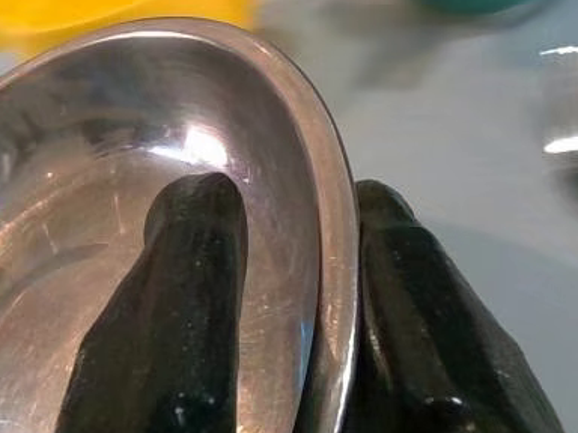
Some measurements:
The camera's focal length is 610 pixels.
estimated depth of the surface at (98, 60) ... 0.152 m
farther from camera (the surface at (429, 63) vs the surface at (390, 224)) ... the surface at (429, 63)
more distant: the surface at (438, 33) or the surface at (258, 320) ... the surface at (438, 33)
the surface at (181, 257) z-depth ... 0.072 m
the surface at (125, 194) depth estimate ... 0.164 m
